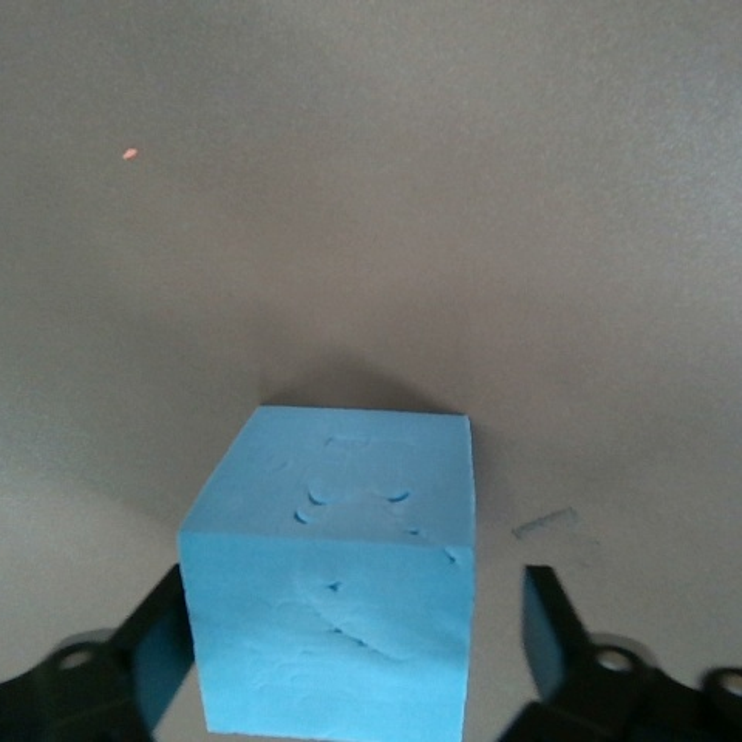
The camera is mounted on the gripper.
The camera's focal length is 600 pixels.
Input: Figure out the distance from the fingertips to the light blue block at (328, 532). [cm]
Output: Roughly 5.4 cm.
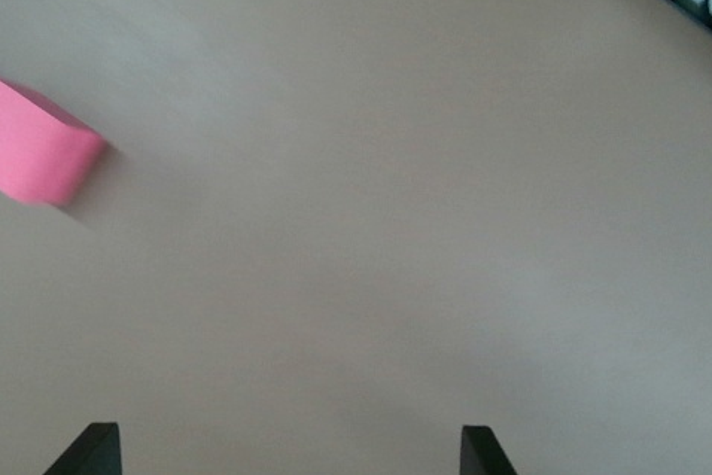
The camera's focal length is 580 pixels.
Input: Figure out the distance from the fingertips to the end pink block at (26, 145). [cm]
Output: Roughly 30.7 cm.
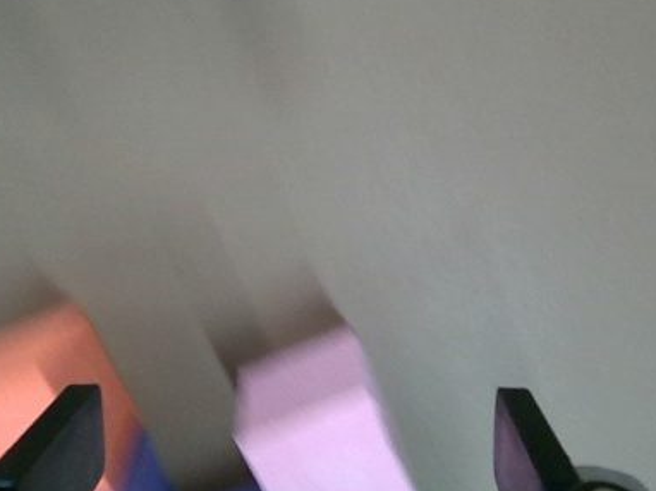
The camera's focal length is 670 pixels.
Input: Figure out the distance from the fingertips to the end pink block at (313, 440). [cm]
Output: Roughly 12.2 cm.
